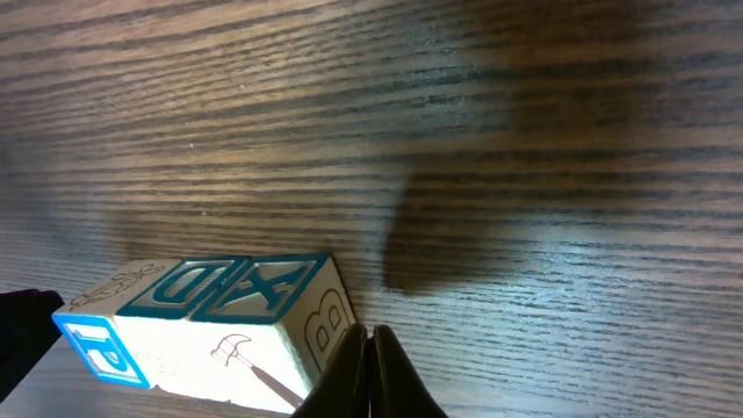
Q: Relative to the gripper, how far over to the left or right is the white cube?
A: left: 1.4 inches
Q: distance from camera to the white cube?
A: 3.6 inches
